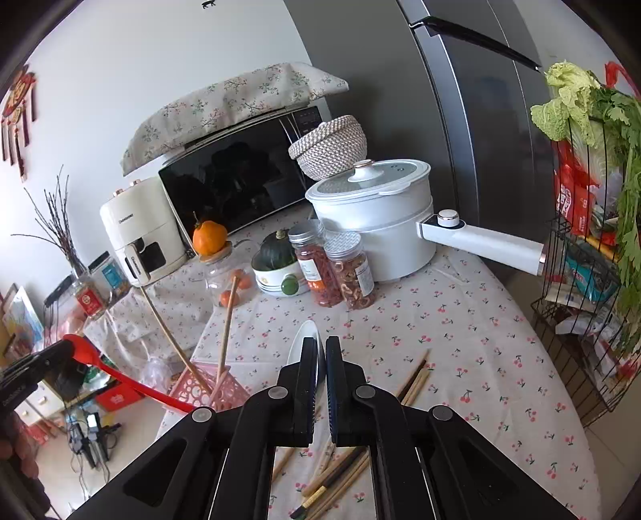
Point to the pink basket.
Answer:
[212, 394]

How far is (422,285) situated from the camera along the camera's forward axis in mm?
405

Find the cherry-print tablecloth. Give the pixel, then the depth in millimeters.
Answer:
(461, 320), 317 millimeters

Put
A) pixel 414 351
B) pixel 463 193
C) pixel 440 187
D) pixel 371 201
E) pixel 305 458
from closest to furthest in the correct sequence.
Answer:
1. pixel 305 458
2. pixel 414 351
3. pixel 371 201
4. pixel 463 193
5. pixel 440 187

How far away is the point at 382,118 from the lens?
23.10 inches

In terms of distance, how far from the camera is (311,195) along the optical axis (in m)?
0.41

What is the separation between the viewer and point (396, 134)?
22.91 inches

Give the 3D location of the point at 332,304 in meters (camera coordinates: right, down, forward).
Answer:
(0.017, 0.040, 0.439)

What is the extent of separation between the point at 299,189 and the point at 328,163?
0.20 m

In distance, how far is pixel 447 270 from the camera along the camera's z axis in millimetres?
409

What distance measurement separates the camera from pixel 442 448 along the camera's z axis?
0.05m

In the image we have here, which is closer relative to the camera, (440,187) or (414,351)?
(414,351)

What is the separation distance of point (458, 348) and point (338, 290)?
0.737 feet

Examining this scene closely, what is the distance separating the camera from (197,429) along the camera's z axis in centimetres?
5.5

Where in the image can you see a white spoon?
[306,329]

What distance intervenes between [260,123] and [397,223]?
43.1cm

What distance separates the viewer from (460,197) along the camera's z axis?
0.51m

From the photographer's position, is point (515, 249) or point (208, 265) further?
point (208, 265)

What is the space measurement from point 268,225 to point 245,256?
0.16 m

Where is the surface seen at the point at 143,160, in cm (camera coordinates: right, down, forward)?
(-40.0, -27.1, 39.3)

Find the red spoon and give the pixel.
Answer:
(132,384)
